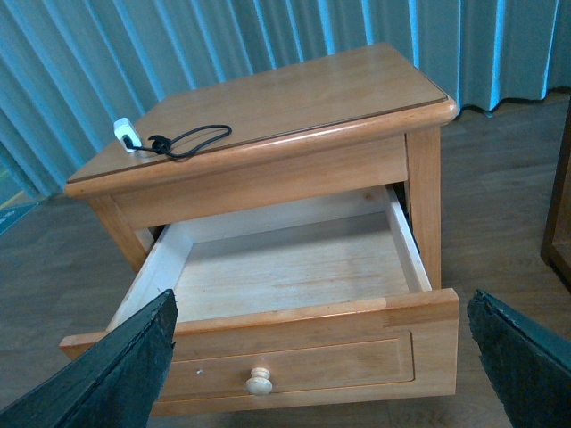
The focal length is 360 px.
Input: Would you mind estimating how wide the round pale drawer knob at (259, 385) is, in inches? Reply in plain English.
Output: The physical width of the round pale drawer knob at (259, 385) comes out to 0.9 inches.
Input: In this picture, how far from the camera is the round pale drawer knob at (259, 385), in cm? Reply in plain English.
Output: The round pale drawer knob at (259, 385) appears at a camera distance of 32.2 centimetres.
